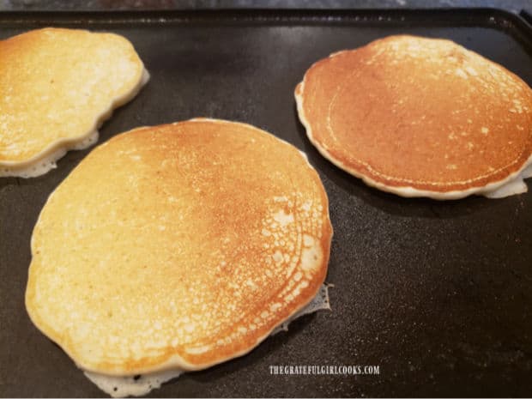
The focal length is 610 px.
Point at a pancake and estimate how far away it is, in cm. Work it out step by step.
Location: (178, 248)
Endpoints: (28, 310), (322, 189)
Size in the image = sqrt((322 - 28)^2 + (310 - 189)^2) = 318 px
Actual size: about 13.5 cm
Depth = focal length * actual size / size in the image = 610 * 13.5 / 318 = 25.9 cm
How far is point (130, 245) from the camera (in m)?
0.258
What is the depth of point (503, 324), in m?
0.251
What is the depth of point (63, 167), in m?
0.301
